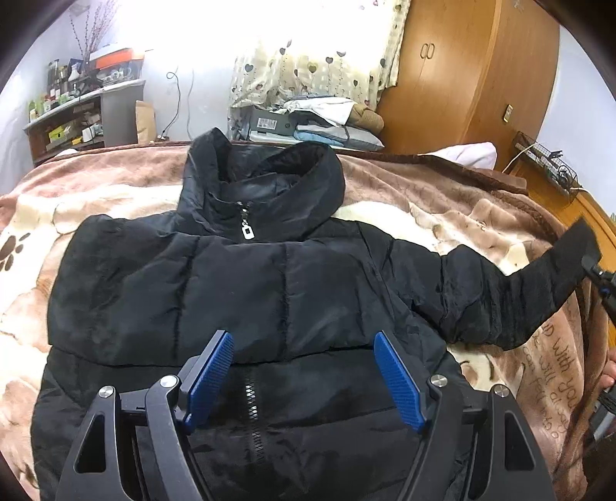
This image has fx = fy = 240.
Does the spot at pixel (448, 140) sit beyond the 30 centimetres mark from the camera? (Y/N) Y
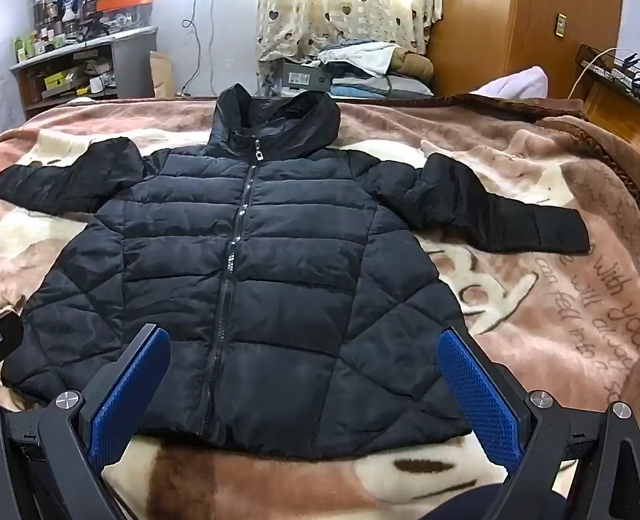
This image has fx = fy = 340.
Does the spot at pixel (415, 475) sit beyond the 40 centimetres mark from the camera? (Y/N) N
